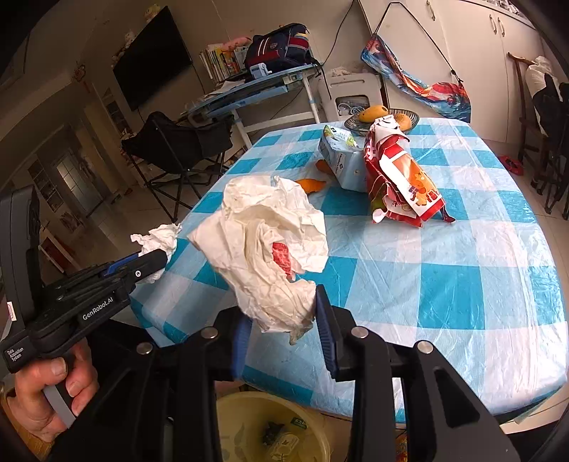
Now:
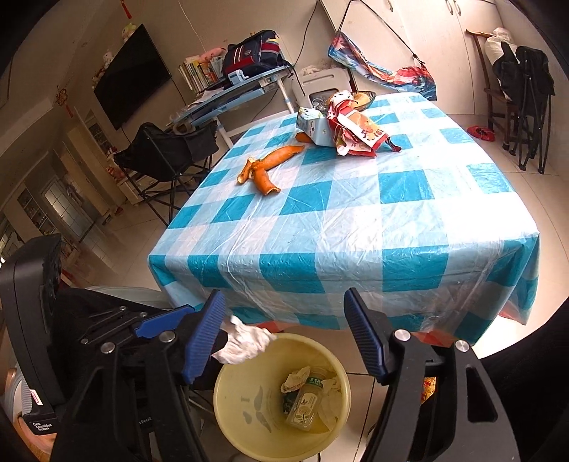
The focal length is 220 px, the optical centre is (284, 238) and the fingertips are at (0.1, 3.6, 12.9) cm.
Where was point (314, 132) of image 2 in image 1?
[341, 171]
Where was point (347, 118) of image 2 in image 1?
[392, 163]
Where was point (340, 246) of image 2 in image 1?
[348, 393]
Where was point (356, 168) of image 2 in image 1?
[393, 243]
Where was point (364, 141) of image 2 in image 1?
[411, 206]
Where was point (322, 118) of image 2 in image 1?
[355, 154]
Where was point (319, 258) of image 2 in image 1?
[317, 399]
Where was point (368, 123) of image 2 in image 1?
[420, 177]
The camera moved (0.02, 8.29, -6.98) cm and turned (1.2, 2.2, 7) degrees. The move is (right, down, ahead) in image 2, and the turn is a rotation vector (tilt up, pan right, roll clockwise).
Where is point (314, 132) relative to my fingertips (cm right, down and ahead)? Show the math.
Match in image 1: (341, 171)
Lens distortion: too large to triangulate
Estimated depth ≈ 29.7 cm
Right of the camera ≈ 4.4 cm
Down from the camera ≈ -15.8 cm
Offset = (right, down, depth) - fingertips = (4.4, -15.8, 29.7) - (0.1, 3.6, 12.9) = (4.3, -19.4, 16.8) cm
Between the fingers? no
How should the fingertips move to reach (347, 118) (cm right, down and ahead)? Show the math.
Match in image 1: (392, 163)
Lens distortion: too large to triangulate
Estimated depth ≈ 25.0 cm
Right of the camera ≈ 8.3 cm
Down from the camera ≈ -15.9 cm
Offset = (right, down, depth) - fingertips = (8.3, -15.9, 25.0) - (0.1, 3.6, 12.9) = (8.2, -19.5, 12.1) cm
Between the fingers? no
